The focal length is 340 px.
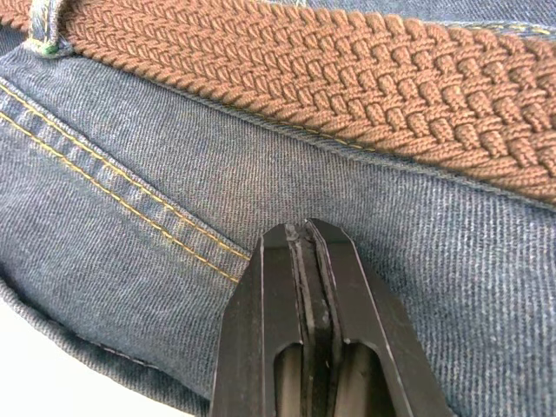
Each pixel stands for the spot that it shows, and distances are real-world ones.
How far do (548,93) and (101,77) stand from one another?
0.128 meters

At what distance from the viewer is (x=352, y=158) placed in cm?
9.3

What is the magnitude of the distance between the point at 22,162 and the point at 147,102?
0.149 ft

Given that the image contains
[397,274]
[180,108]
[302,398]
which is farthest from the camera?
[180,108]

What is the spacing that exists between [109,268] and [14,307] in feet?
0.108

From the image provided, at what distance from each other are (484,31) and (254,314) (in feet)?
0.280

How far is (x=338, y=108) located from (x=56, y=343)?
103mm

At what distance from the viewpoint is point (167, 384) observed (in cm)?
9.3

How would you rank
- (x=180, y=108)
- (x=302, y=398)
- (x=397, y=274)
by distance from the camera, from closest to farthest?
(x=302, y=398), (x=397, y=274), (x=180, y=108)

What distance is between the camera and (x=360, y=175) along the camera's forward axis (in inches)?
3.66

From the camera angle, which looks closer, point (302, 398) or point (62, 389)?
point (302, 398)

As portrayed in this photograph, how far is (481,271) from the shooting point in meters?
0.076

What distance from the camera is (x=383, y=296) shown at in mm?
64

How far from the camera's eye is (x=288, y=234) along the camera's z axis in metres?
0.084

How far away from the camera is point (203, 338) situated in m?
0.092

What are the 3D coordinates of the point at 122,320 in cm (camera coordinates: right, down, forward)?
(-4.3, 3.2, 9.6)

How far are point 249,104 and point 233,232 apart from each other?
0.037 m

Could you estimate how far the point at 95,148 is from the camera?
108 mm

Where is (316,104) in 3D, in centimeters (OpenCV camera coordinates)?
(1.1, -2.7, 9.1)

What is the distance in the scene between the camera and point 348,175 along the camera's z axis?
0.311 feet

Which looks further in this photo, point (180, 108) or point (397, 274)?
point (180, 108)

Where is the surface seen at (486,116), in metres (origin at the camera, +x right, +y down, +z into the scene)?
(0.048, -0.020, 0.077)
